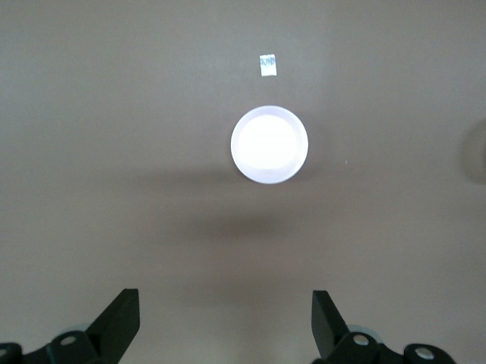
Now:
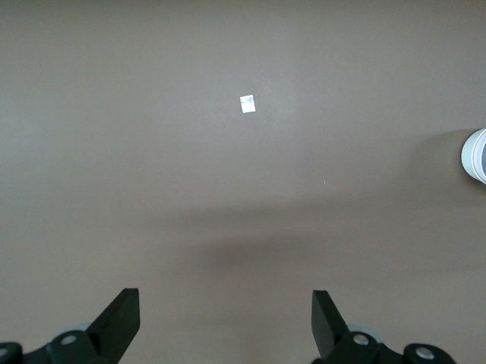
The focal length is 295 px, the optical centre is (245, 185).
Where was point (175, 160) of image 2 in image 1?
[178, 126]
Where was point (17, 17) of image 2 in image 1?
out of view
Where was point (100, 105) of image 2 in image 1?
[89, 52]
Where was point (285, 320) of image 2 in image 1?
[289, 305]
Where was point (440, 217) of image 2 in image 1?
[461, 206]
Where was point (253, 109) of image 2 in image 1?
[274, 72]
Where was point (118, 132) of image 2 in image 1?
[112, 88]
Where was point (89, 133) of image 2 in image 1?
[75, 87]
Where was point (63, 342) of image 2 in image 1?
on the gripper
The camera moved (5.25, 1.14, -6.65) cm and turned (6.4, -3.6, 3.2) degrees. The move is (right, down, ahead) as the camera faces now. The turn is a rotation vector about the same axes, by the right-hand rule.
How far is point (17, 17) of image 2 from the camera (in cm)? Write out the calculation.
Match in image 1: out of view, so can't triangulate
Estimated depth ~ 53.9 cm
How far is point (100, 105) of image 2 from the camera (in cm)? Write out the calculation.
Match in image 1: (89, 52)
Lens distortion: small
With the camera's turn undone = (89, 52) rotated by (-6.4, 3.6, -3.2) degrees = (112, 101)
Disparity in x = 112 - 100 = 12 px
Pixels from centre = 112 - 245 = -133 px
Depth = (focal length * move right - pixels from centre * move ahead) / disparity = (295 * 5.25 - (-133) * (-6.65)) / 12 = (1548.75 - 884.45) / 12 = 664.3 / 12 = 55.4 cm
